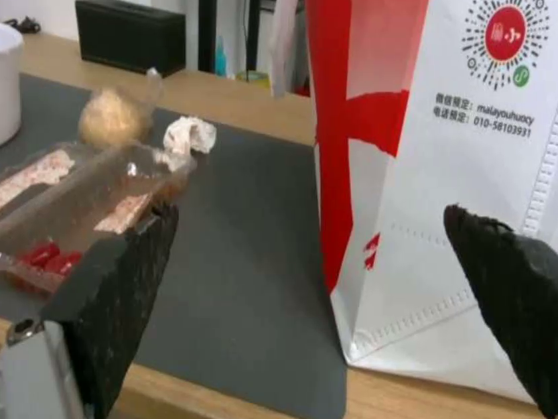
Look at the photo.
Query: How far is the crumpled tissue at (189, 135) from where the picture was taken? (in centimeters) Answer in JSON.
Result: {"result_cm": 48.7}
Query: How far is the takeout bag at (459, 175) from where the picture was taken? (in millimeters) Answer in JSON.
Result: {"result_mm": 207}
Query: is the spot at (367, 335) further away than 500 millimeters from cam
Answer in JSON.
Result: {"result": false}
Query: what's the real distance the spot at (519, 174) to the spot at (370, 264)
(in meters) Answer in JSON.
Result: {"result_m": 0.103}
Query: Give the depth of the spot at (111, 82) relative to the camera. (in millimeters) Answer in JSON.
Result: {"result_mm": 684}
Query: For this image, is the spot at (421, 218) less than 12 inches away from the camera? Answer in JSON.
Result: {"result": true}
